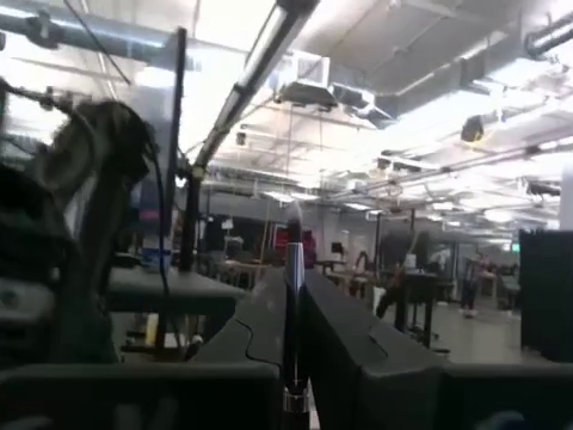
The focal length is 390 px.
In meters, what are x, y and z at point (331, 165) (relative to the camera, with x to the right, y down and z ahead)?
(0.580, -0.659, 5.196)

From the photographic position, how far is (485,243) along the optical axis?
17.208 feet

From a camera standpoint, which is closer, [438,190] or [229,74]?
[229,74]

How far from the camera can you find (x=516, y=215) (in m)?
5.284

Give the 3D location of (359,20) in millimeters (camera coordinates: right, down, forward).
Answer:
(602, -1613, 3247)

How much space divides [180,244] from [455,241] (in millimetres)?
4620

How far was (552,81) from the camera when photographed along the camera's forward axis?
3.665m

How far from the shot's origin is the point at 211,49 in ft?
10.975

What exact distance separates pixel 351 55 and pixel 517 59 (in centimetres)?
135.7

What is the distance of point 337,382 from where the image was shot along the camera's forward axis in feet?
0.228

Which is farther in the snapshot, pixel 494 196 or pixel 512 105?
pixel 494 196

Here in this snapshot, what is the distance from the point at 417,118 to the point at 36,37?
3.711 m

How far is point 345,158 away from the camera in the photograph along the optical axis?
17.033 feet

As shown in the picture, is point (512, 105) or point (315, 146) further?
point (315, 146)

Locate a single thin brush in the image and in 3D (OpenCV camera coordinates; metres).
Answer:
(293, 299), at (0.001, 0.019, 0.089)

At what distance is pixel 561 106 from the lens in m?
4.007

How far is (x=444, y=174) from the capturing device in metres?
5.144

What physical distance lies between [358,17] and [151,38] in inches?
67.82
